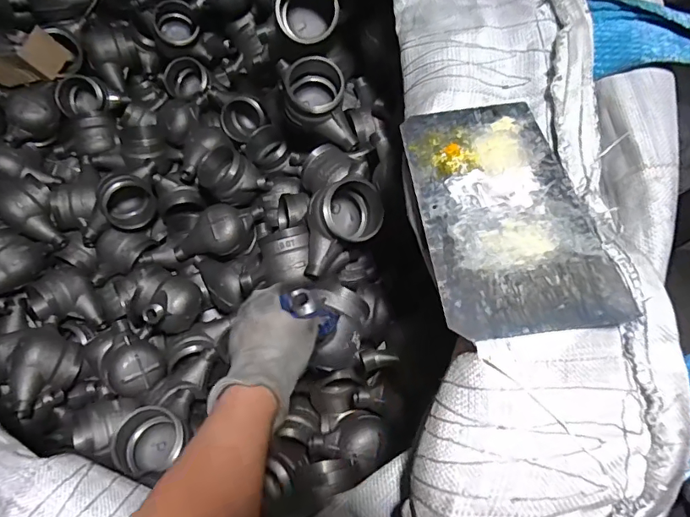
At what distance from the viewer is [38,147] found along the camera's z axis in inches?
34.66

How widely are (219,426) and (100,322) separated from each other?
22.08 inches

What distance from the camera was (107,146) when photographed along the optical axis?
86.1 cm

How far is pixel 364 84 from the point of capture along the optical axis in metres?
0.75

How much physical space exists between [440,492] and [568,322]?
137mm

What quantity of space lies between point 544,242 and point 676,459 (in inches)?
6.22

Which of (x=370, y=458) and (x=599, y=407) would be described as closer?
(x=599, y=407)

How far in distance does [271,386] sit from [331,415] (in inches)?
12.22

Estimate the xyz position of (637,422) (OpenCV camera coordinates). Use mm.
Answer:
(191, 107, 320)

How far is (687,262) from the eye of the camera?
45.32 inches

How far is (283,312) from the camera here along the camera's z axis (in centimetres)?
43.8

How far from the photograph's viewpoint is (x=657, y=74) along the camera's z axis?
0.39 m

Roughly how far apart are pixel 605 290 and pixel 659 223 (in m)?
0.08

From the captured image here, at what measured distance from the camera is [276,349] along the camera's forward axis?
40.4 centimetres

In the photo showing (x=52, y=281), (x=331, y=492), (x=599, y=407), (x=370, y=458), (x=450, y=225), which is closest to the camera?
(x=599, y=407)

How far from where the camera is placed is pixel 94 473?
414 mm

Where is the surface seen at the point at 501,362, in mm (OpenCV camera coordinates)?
(96, 65, 303)

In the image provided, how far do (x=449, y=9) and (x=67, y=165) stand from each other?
2.367 ft

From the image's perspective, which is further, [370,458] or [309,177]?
[309,177]

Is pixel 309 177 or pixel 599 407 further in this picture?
pixel 309 177

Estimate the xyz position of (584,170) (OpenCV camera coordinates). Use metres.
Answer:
(0.195, -0.072, 0.399)

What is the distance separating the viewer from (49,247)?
0.82 meters

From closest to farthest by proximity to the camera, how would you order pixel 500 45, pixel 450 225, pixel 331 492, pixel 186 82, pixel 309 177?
pixel 450 225 → pixel 500 45 → pixel 331 492 → pixel 309 177 → pixel 186 82
